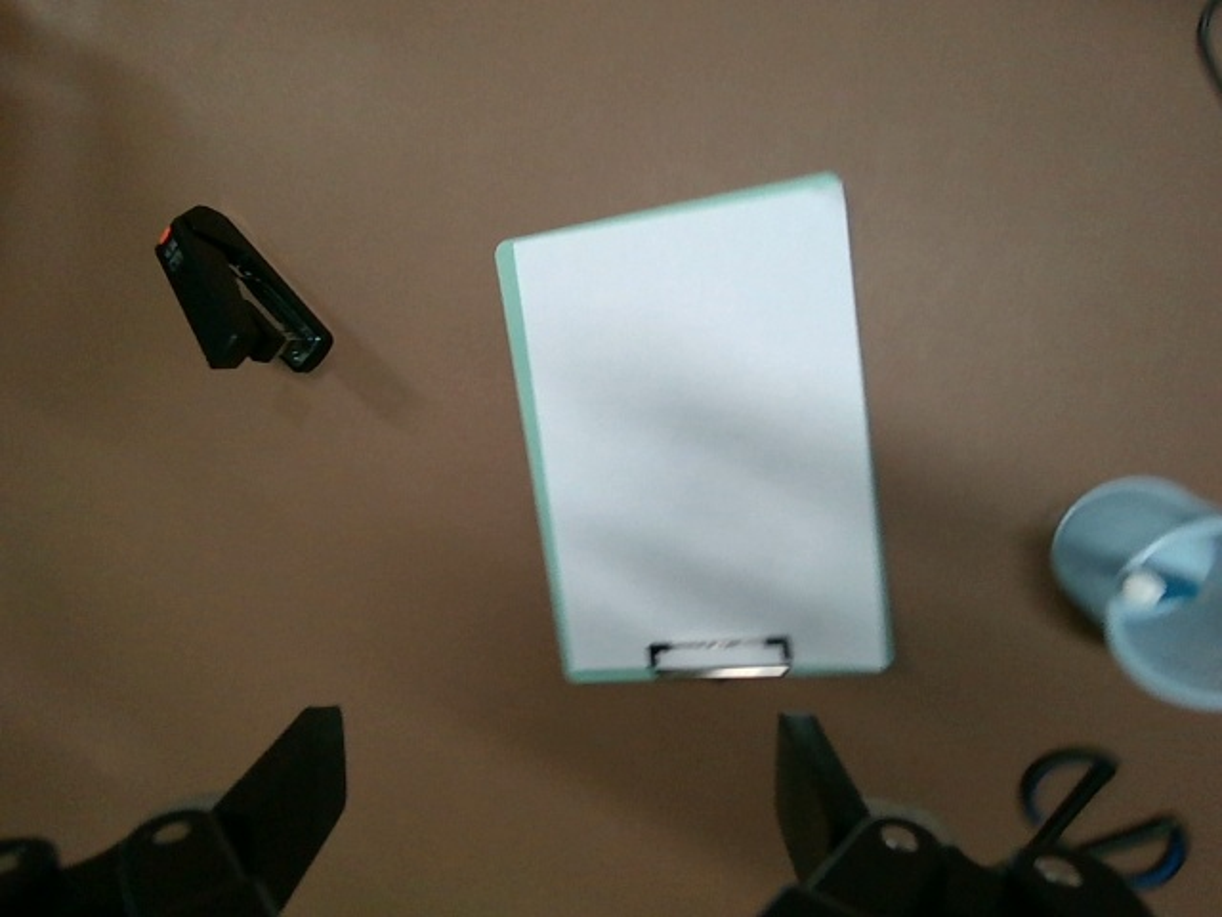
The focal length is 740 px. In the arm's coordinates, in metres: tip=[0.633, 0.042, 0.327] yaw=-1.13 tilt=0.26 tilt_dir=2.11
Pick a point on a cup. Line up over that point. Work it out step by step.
Cup: pixel (1138, 543)
Going straight down, the gripper lands at: (723, 484)
Offset right in the picture ~ 0.204 m
Offset up in the picture ~ -0.007 m
Picture right, in the arm's axes = (cos(yaw), sin(yaw)) = (cos(-1.13), sin(-1.13)) = (0.427, -0.904)
Picture up, in the arm's axes = (-sin(yaw), cos(yaw)) = (0.904, 0.427)
Move = offset right * picture right + offset up * picture up = 0.204 * (0.427, -0.904) + (-0.007) * (0.904, 0.427) = (0.081, -0.187) m
New position = tip + move = (0.633, 0.042) + (0.081, -0.187) = (0.714, -0.145) m
Length of the move = sqrt(0.081**2 + (-0.187)**2) = 0.204 m
Already lined up (within 0.02 m)? 0.204 >= 0.02, so no
